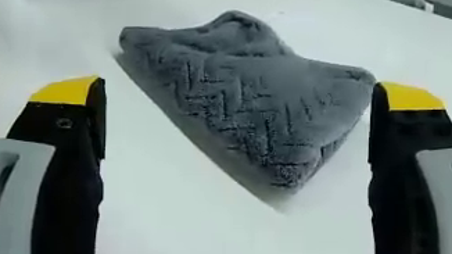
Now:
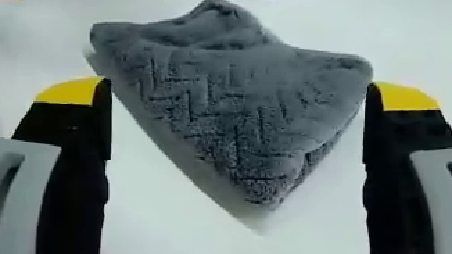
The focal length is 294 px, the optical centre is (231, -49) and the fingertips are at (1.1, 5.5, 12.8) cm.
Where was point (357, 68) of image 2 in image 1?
[363, 79]
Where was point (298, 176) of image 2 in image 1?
[316, 165]
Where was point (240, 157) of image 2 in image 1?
[271, 146]
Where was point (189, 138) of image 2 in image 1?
[224, 131]
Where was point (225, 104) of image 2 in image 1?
[257, 103]
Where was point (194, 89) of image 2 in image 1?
[229, 89]
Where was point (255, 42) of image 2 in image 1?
[274, 52]
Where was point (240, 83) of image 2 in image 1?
[268, 86]
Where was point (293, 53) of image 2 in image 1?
[307, 63]
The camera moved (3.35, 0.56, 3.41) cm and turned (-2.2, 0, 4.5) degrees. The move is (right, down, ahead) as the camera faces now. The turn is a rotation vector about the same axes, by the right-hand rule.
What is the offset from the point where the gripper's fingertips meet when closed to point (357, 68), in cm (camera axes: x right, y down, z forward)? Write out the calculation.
Same point in image 1: (363, 79)
Lens distortion: too large to triangulate
Estimated depth ≈ 23.1 cm
Right of the camera ≈ 11.3 cm
Down from the camera ≈ 10.5 cm
Offset = (right, down, depth) − fingertips = (11.3, 10.5, 23.1) − (1.1, 5.5, 12.8) = (10.2, 5.0, 10.3) cm
Between the fingers? no
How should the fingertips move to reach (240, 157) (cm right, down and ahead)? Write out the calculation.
Same point in image 1: (271, 146)
Lens distortion: too large to triangulate
Estimated depth ≈ 14.5 cm
Right of the camera ≈ 0.6 cm
Down from the camera ≈ 12.4 cm
Offset = (right, down, depth) − fingertips = (0.6, 12.4, 14.5) − (1.1, 5.5, 12.8) = (-0.5, 6.9, 1.7) cm
Between the fingers? no
